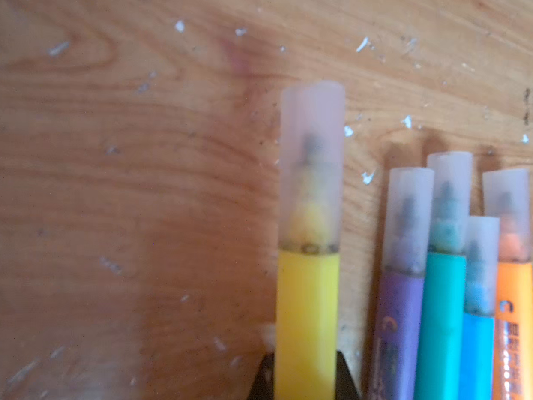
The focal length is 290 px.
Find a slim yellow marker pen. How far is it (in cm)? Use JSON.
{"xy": [310, 365], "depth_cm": 6.6}
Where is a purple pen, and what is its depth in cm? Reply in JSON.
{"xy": [408, 202], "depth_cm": 10.4}
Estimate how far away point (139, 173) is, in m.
0.09
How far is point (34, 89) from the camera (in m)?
0.08
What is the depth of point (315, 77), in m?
0.10
